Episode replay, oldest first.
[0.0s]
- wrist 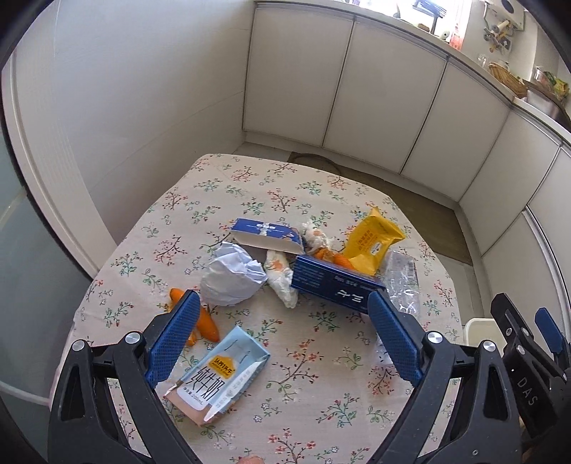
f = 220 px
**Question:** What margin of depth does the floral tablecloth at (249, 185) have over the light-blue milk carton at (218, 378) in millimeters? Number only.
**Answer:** 227

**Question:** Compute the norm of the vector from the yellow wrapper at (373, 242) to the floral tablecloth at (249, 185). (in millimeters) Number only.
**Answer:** 249

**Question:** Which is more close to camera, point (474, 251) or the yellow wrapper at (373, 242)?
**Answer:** yellow wrapper at (373, 242)

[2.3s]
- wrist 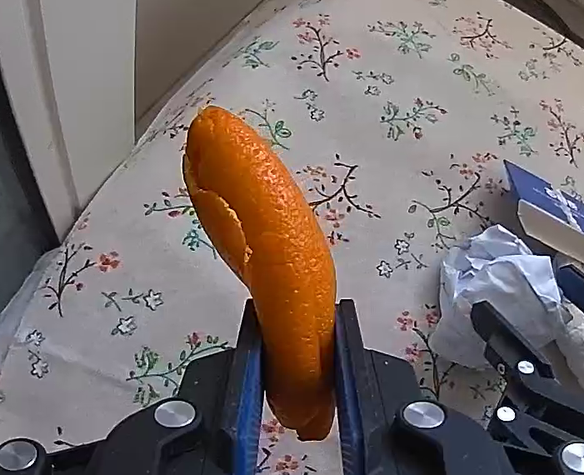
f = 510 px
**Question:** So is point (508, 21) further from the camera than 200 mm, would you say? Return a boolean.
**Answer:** True

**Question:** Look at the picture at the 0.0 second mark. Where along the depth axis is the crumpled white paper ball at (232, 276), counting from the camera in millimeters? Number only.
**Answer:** 232

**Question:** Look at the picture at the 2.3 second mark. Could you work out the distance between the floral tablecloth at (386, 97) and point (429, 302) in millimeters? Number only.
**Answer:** 142

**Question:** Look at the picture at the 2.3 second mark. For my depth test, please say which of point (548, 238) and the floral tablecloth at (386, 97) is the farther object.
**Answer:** floral tablecloth at (386, 97)

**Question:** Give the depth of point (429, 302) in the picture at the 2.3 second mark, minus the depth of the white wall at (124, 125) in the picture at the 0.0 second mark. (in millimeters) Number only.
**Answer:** -52

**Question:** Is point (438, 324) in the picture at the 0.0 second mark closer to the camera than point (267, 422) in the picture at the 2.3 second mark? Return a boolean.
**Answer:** False

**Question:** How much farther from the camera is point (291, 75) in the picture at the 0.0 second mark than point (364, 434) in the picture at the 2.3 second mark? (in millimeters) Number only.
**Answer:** 667

